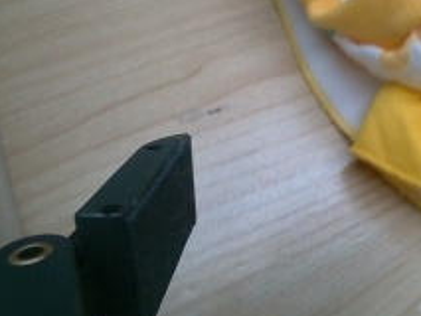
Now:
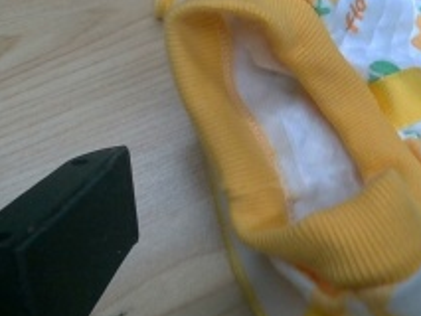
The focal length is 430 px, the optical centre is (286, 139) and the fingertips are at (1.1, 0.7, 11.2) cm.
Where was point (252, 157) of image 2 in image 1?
out of view
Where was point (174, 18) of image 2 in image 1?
out of view
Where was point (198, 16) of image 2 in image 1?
out of view
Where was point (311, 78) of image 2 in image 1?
out of view
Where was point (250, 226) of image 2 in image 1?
[324, 11]
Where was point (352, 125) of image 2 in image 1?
out of view
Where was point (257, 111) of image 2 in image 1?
out of view
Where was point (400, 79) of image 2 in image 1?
out of view
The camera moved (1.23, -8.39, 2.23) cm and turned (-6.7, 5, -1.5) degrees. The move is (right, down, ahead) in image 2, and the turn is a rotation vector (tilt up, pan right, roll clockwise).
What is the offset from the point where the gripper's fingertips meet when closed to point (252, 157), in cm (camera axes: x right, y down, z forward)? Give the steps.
In image 1: out of view, so can't triangulate
Estimated depth ≈ 13.1 cm
Right of the camera = (x - centre x) * depth / focal length = (252 - 286) * 13.1 / 430 = -1.0 cm
Down from the camera = (y - centre y) * depth / focal length = (157 - 139) * 13.1 / 430 = 0.5 cm
Offset = (right, down, depth) - fingertips = (-1.0, 0.5, 13.1) - (1.1, 0.7, 11.2) = (-2.1, -0.2, 1.9) cm
Would the fingertips close on that exact spot? no
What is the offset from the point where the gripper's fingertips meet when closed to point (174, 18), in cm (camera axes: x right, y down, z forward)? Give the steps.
In image 1: out of view, so can't triangulate
Estimated depth ≈ 12.5 cm
Right of the camera = (x - centre x) * depth / focal length = (174 - 286) * 12.5 / 430 = -3.3 cm
Down from the camera = (y - centre y) * depth / focal length = (18 - 139) * 12.5 / 430 = -3.5 cm
Offset = (right, down, depth) - fingertips = (-3.3, -3.5, 12.5) - (1.1, 0.7, 11.2) = (-4.4, -4.2, 1.3) cm
Would the fingertips close on that exact spot? no
